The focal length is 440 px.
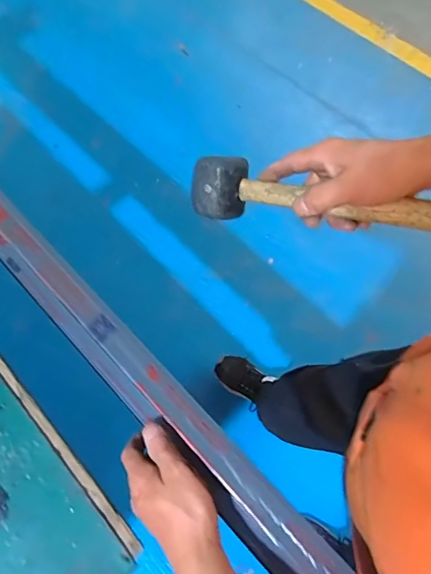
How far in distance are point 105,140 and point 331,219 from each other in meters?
1.373

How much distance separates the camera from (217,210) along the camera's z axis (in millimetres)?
470

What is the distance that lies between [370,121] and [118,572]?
168.2 cm

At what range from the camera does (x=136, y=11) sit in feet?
5.749

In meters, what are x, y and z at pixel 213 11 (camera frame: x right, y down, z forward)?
(-0.010, -1.166, 1.827)

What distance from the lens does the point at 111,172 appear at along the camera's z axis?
158.6 centimetres

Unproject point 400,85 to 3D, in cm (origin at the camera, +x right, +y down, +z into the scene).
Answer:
(72.3, -79.3, 171.3)

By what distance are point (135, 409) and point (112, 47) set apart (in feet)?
5.536

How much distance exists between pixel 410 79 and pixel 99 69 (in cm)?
124.8

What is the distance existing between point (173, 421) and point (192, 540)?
0.098 meters

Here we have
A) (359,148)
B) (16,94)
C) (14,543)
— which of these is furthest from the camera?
(16,94)

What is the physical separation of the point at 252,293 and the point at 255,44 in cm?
118.8

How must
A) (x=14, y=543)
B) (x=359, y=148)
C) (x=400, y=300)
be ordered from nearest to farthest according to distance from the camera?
(x=359, y=148) < (x=14, y=543) < (x=400, y=300)

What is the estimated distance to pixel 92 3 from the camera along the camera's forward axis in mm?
1705

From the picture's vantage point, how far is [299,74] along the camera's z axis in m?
1.720

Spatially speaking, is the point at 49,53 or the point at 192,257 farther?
the point at 49,53

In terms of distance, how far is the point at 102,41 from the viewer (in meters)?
1.716

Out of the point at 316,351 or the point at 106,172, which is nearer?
the point at 316,351

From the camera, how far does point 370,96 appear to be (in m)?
1.699

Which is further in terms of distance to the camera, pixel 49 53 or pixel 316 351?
pixel 49 53

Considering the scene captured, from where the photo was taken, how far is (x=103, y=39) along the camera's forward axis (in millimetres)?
1716

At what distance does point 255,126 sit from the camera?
1662mm

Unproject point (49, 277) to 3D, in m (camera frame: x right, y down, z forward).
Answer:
(-0.179, -0.011, 0.476)
